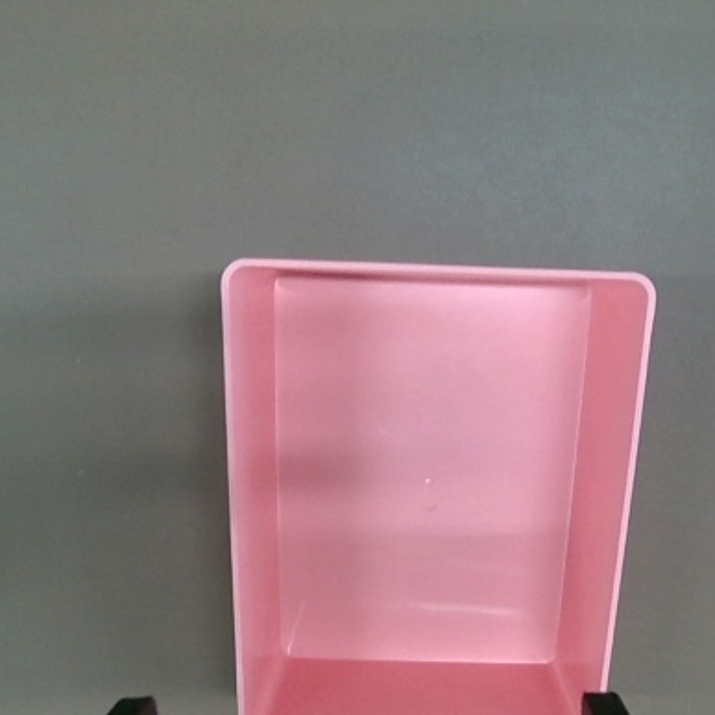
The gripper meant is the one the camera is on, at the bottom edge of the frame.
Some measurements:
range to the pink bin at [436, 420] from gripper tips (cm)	36.1
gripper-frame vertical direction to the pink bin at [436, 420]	up
